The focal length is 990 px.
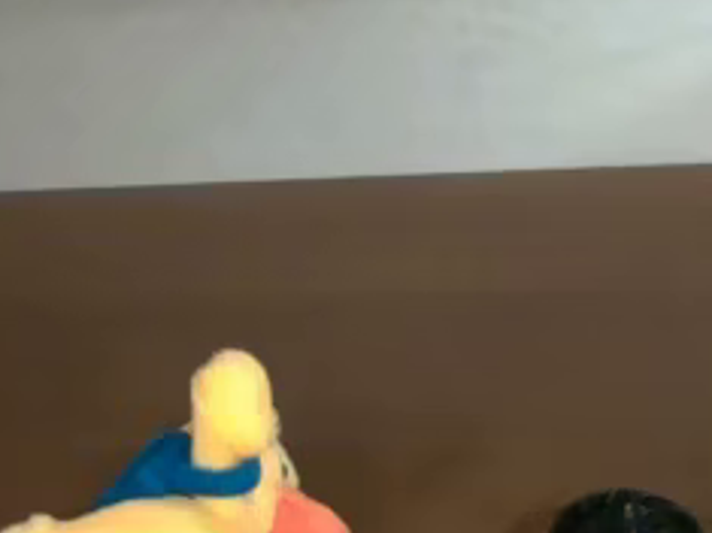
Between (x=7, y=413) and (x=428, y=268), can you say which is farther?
(x=428, y=268)

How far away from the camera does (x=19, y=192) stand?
0.704 m

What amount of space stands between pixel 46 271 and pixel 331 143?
7.57 inches

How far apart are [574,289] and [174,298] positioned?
0.211m

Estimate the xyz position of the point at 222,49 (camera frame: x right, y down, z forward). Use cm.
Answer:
(-8.2, -13.4, 62.6)

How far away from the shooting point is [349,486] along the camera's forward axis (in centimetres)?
37.9

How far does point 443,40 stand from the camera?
23.41 inches

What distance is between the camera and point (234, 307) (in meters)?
0.517

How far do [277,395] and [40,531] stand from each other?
16.6 centimetres

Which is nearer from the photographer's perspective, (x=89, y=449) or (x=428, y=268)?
(x=89, y=449)

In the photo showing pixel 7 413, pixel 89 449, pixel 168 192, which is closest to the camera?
pixel 89 449

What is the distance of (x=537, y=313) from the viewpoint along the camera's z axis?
1.543ft

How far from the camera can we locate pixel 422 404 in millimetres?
418

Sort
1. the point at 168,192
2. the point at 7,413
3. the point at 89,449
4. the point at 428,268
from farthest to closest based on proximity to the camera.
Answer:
the point at 168,192, the point at 428,268, the point at 7,413, the point at 89,449

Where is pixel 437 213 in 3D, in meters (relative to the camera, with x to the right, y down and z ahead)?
(0.049, -0.031, 0.586)

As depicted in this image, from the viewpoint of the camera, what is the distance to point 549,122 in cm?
60.5

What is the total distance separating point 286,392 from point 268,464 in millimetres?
120

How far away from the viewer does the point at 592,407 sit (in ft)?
1.312

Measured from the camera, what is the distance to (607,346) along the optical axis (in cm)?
43.9

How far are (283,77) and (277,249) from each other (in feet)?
0.406

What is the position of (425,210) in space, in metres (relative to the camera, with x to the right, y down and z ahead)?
(0.042, -0.033, 0.588)

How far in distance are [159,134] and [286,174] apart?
0.289 feet

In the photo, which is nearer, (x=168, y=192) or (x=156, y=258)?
(x=156, y=258)
